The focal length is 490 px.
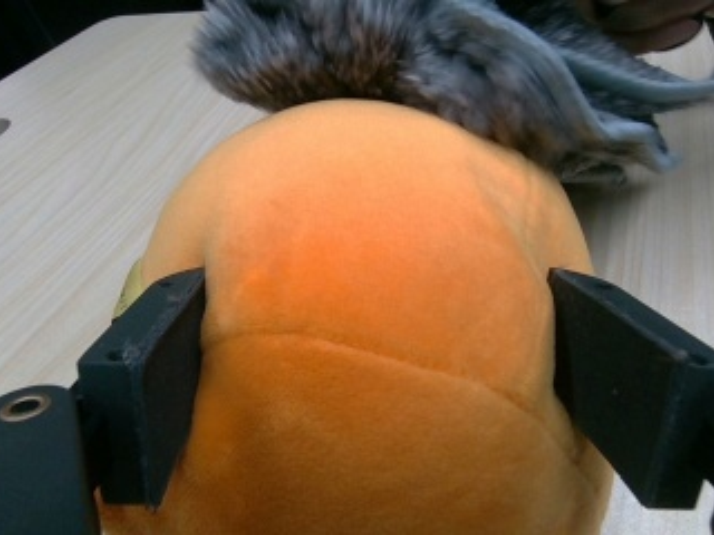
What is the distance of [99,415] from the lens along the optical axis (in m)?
0.060

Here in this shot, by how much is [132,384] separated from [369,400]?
34mm

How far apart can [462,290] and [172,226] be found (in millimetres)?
58

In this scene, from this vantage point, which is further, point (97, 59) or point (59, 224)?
point (97, 59)

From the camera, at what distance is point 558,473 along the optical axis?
0.265ft

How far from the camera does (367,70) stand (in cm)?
11.7

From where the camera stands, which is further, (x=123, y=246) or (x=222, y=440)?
(x=123, y=246)

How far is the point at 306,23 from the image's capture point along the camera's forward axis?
0.114 metres

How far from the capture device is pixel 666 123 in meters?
0.256

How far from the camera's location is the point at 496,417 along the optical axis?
0.248 feet

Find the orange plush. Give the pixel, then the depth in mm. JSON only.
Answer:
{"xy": [364, 310], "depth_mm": 76}

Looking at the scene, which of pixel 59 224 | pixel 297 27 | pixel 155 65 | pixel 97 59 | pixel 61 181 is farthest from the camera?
pixel 97 59

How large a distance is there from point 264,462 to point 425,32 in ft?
0.328

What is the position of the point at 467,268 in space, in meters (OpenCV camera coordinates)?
(0.018, 0.000, 0.080)

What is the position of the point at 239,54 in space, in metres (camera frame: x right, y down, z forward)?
(-0.029, -0.053, 0.118)

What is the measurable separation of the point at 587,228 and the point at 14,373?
0.832ft

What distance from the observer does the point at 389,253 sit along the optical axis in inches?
3.10

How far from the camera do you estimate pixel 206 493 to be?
0.076 meters
